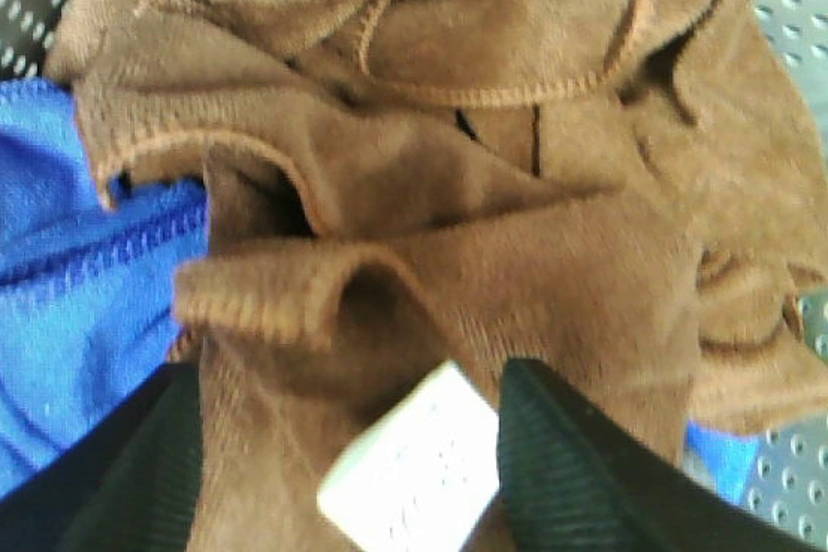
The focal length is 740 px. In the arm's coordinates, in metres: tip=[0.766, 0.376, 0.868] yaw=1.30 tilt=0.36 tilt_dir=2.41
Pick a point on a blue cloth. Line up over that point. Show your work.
Blue cloth: pixel (26, 311)
Where the gripper would land: (319, 368)
Offset right in the picture ~ -0.059 m
Offset up in the picture ~ 0.011 m
Picture right, in the arm's axes = (cos(yaw), sin(yaw)) = (cos(1.30), sin(1.30)) = (0.267, 0.964)
Picture up, in the arm's axes = (-sin(yaw), cos(yaw)) = (-0.964, 0.267)
Move = offset right * picture right + offset up * picture up = -0.059 * (0.267, 0.964) + 0.011 * (-0.964, 0.267) = (-0.026, -0.054) m
Goal = tip + move = (0.766, 0.376) + (-0.026, -0.054) = (0.740, 0.322) m
Distance to move = sqrt((-0.026)**2 + (-0.054)**2) = 0.060 m
Lined up already (within 0.02 m)? 0.060 >= 0.02, so no
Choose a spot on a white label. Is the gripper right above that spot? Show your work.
White label: pixel (411, 488)
Where the gripper would land: (319, 368)
Offset right in the picture ~ 0.016 m
Offset up in the picture ~ -0.020 m
Picture right, in the arm's axes = (cos(yaw), sin(yaw)) = (cos(1.30), sin(1.30)) = (0.267, 0.964)
Picture up, in the arm's axes = (-sin(yaw), cos(yaw)) = (-0.964, 0.267)
Move = offset right * picture right + offset up * picture up = 0.016 * (0.267, 0.964) + (-0.020) * (-0.964, 0.267) = (0.024, 0.010) m
Goal = tip + move = (0.766, 0.376) + (0.024, 0.010) = (0.790, 0.386) m
Distance to move = sqrt(0.024**2 + 0.010**2) = 0.026 m
Lined up (within 0.02 m)? 0.026 >= 0.02, so no
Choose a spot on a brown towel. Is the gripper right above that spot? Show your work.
Brown towel: pixel (480, 141)
Where the gripper would land: (319, 368)
Offset right in the picture ~ 0.052 m
Offset up in the picture ~ 0.051 m
Picture right, in the arm's axes = (cos(yaw), sin(yaw)) = (cos(1.30), sin(1.30)) = (0.267, 0.964)
Picture up, in the arm's axes = (-sin(yaw), cos(yaw)) = (-0.964, 0.267)
Move = offset right * picture right + offset up * picture up = 0.052 * (0.267, 0.964) + 0.051 * (-0.964, 0.267) = (-0.035, 0.064) m
Goal = tip + move = (0.766, 0.376) + (-0.035, 0.064) = (0.731, 0.440) m
Distance to move = sqrt((-0.035)**2 + 0.064**2) = 0.073 m
Lined up (within 0.02 m)? 0.073 >= 0.02, so no
